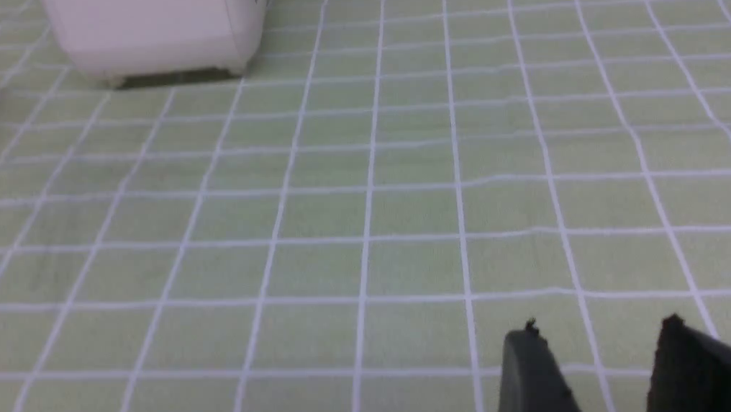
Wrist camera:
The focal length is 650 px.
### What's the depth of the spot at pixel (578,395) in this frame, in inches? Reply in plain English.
The estimated depth of the spot at pixel (578,395) from the camera is 9.9 inches.

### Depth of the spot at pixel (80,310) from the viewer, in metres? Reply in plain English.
Measured from the camera, the spot at pixel (80,310) is 0.313 metres away.

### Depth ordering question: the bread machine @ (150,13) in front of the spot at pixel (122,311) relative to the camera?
Nope.

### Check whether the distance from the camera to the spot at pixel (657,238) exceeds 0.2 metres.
Yep.

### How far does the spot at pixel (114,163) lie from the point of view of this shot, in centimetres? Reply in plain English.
In camera coordinates, the spot at pixel (114,163) has a depth of 40.4 centimetres.

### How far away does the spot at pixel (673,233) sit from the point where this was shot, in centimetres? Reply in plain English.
The depth of the spot at pixel (673,233) is 31.0 centimetres.

